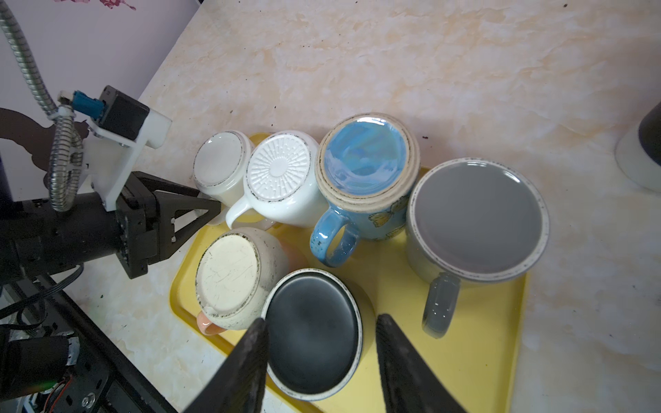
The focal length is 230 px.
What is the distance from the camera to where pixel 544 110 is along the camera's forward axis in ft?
0.86

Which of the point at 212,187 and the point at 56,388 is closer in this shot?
the point at 212,187

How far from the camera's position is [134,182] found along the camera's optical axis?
23.1 centimetres

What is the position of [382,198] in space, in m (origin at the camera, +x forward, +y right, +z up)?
(0.166, 0.044, -0.001)

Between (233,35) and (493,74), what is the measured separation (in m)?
0.51

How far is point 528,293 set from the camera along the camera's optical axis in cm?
21.3

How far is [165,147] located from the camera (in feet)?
1.48

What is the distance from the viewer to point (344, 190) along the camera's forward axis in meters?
0.18

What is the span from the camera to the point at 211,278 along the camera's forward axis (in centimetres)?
21.3

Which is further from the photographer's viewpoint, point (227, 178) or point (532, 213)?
point (227, 178)

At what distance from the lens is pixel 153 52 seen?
1.984ft

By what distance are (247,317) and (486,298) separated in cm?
22.0

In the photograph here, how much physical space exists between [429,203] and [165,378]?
0.37 meters

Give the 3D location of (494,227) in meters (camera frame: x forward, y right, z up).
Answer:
(0.139, 0.105, -0.018)

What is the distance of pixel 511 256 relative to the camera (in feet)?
0.43

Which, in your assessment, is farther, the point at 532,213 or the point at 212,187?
the point at 212,187

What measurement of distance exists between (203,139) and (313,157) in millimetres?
292
